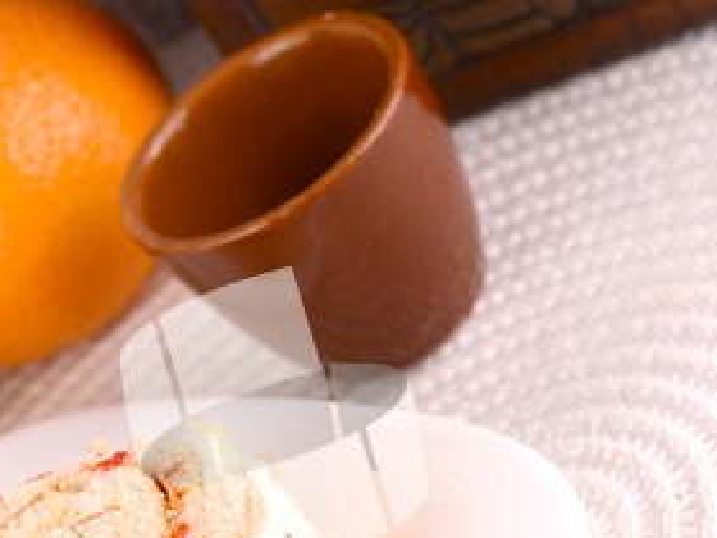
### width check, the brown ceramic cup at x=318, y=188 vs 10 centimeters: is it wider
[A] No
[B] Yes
A

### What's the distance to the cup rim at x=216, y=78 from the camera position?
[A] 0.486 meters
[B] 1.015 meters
A

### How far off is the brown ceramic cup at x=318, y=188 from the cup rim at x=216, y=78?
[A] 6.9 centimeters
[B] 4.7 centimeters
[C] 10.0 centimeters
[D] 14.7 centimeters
B

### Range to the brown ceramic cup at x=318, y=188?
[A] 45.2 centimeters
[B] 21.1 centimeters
A

